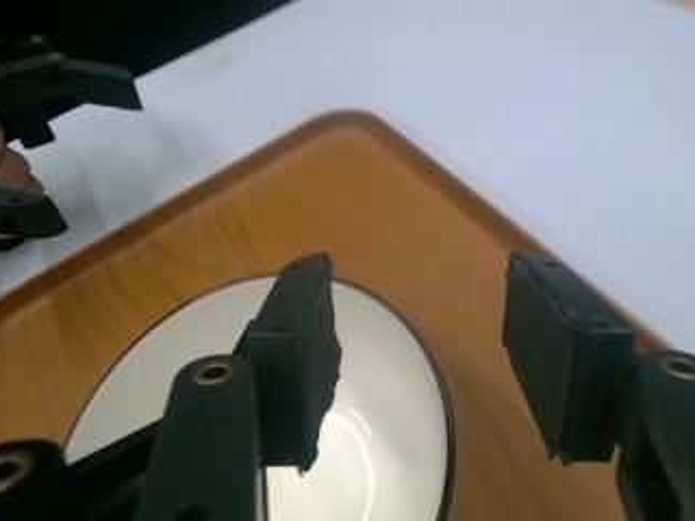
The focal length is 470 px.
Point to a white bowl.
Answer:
(387, 413)

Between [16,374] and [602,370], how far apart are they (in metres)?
0.282

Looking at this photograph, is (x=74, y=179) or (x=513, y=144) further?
(x=74, y=179)

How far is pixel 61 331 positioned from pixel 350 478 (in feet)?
0.596

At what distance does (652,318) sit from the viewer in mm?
189

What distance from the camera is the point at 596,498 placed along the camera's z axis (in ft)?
0.509

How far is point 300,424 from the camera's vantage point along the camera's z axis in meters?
0.075

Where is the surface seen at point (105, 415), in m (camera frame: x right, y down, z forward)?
(-0.076, 0.049, 0.155)

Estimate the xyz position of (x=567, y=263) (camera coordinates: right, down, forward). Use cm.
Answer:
(10.3, 0.2, 21.4)

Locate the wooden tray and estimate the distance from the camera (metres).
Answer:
(246, 218), 0.281 metres

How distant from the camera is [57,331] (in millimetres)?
264

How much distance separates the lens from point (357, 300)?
0.500 ft

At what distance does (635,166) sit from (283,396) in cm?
24.1

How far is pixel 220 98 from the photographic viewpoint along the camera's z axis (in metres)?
0.373

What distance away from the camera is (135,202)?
0.318 m

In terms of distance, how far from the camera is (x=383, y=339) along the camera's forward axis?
0.146 meters

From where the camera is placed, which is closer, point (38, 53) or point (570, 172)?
point (570, 172)

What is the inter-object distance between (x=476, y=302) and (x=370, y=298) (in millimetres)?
79
